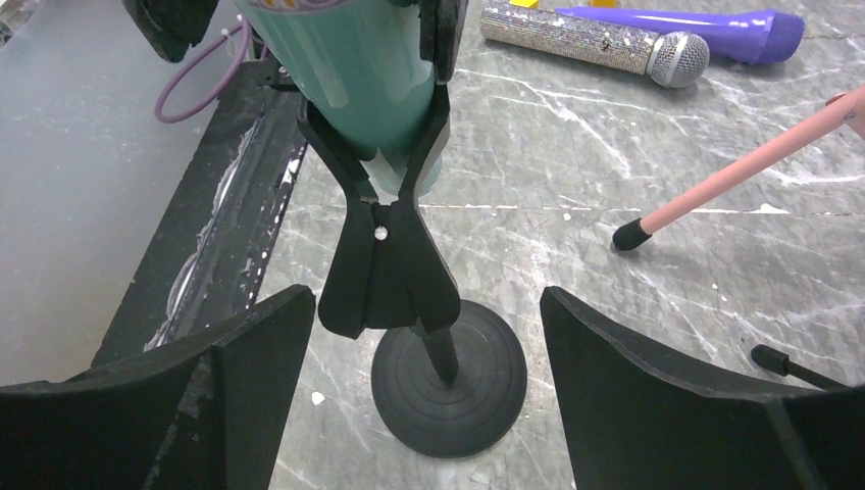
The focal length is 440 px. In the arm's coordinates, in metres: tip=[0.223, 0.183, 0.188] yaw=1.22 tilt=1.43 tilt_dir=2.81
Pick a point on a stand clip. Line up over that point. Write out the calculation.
Stand clip: at (388, 256)
Going straight down, the gripper lands at: (423, 298)
Offset right in the picture ≈ -0.005 m
Offset up in the picture ≈ 0.000 m
Picture right, in the arm's axes = (cos(yaw), sin(yaw)) = (cos(1.22), sin(1.22)) = (0.344, 0.939)
Picture up, in the arm's axes = (-sin(yaw), cos(yaw)) = (-0.939, 0.344)
Move = offset right · picture right + offset up · picture up = -0.005 · (0.344, 0.939) + 0.000 · (-0.939, 0.344) = (-0.002, -0.005) m
Target = tip + move = (0.223, 0.183) + (-0.002, -0.005) = (0.221, 0.178) m
Length of the move = √((-0.002)² + (-0.005)²) = 0.005 m
Lined up before the move (within 0.02 m)? 0.005 < 0.02, so yes
